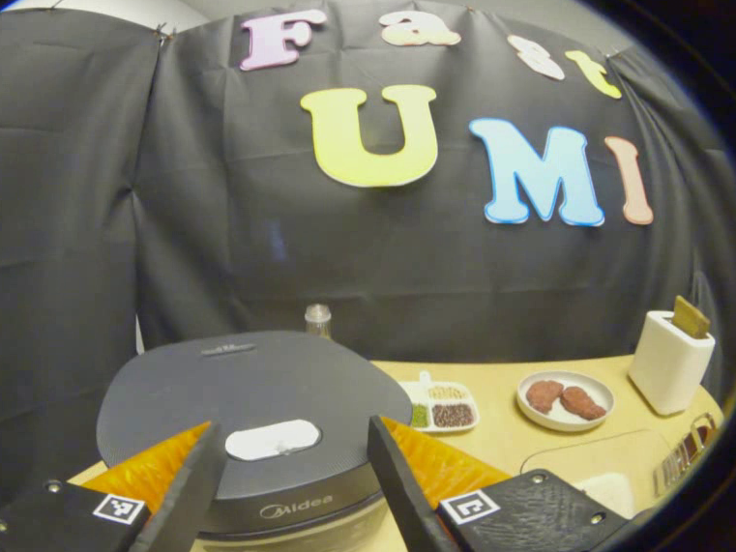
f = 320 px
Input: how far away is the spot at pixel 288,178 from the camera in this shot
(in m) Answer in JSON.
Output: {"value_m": 0.731}
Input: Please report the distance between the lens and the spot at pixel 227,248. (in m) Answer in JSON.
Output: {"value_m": 0.775}
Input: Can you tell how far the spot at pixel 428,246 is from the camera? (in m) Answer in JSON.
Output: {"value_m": 0.702}
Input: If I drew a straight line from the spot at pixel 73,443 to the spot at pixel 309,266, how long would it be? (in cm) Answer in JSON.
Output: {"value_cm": 88.7}
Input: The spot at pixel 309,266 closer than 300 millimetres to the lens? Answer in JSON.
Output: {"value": false}
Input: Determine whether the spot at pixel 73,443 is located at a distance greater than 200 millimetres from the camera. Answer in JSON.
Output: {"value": true}
